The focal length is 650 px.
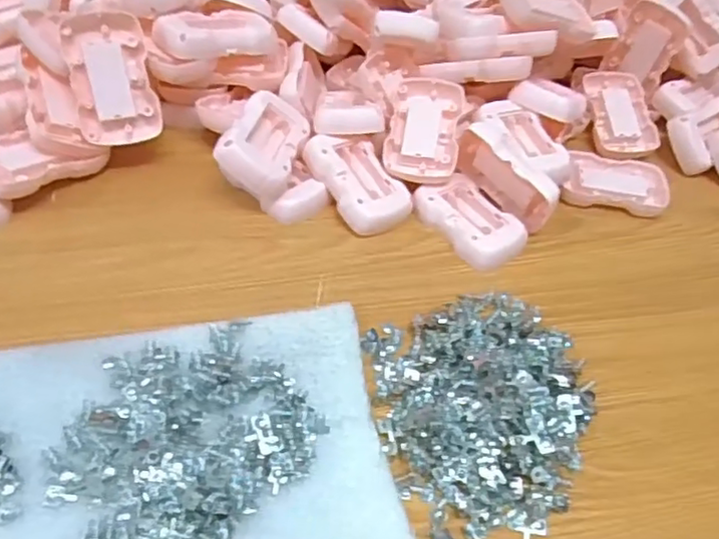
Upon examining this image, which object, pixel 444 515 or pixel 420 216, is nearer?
pixel 444 515

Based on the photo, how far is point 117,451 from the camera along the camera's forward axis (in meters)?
0.336

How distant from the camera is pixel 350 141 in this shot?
1.619 feet

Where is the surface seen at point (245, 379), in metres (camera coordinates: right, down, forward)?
(-0.064, 0.061, 0.367)

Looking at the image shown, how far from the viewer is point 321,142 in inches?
18.86

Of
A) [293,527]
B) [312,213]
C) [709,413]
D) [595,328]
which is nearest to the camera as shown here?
[293,527]

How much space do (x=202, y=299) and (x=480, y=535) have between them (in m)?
0.227

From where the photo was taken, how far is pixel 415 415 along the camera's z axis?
0.363 m

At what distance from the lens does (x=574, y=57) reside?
614 mm

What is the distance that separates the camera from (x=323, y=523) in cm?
32.3

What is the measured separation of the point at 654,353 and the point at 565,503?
0.135 meters

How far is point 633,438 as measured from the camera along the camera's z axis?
1.226 feet

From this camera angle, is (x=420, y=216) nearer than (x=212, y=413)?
No

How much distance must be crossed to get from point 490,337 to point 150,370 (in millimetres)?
201

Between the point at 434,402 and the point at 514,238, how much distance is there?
0.157 meters

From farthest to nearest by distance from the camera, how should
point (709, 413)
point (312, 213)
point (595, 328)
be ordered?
1. point (312, 213)
2. point (595, 328)
3. point (709, 413)

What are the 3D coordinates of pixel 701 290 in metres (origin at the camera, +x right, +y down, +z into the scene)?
(0.254, 0.015, 0.464)

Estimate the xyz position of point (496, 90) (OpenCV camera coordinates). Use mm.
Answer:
(117, -153, 545)

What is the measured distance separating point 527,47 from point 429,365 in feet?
0.918

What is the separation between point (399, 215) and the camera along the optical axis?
0.473m

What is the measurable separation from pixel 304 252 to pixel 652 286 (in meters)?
0.256

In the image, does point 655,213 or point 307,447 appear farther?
point 655,213

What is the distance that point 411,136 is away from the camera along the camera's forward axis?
495mm
